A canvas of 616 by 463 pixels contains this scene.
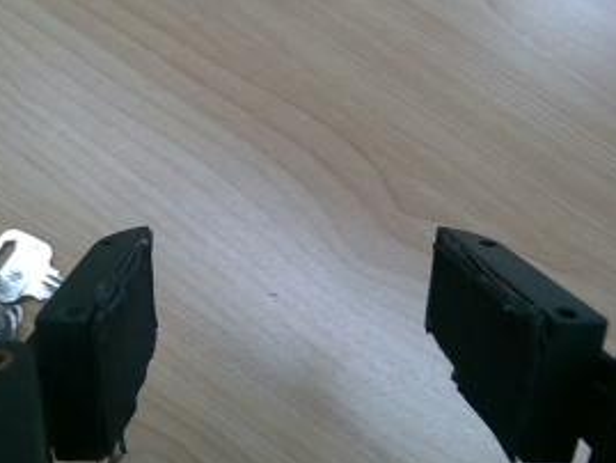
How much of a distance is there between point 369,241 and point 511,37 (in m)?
0.114

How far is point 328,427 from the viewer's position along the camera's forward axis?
15.7 centimetres

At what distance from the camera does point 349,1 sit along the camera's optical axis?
21.7 cm

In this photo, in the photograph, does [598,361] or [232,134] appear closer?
[598,361]

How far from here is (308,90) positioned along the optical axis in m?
0.198

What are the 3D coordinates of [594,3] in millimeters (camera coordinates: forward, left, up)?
(233, -124, 100)

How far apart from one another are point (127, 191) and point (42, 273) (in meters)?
0.040

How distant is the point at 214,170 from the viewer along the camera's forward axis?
0.592ft

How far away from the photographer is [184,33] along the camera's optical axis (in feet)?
0.655

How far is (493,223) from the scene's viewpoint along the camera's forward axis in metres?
0.189

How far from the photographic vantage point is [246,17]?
20.7cm

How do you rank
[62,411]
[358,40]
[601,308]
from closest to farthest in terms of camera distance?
[62,411]
[601,308]
[358,40]

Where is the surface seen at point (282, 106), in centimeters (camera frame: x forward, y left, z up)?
(19.4, 1.0, 4.9)

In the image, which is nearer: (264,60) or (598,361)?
(598,361)

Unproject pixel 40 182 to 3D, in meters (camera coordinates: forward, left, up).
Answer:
(0.170, 0.097, 0.018)

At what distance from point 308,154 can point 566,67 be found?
0.117m

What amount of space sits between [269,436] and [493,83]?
161 millimetres

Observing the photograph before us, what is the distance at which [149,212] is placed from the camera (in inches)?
6.76

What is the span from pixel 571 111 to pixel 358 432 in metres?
0.152

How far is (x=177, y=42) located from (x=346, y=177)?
0.089 metres

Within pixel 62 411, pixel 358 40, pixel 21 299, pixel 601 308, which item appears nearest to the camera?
pixel 62 411

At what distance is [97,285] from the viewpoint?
0.237 ft
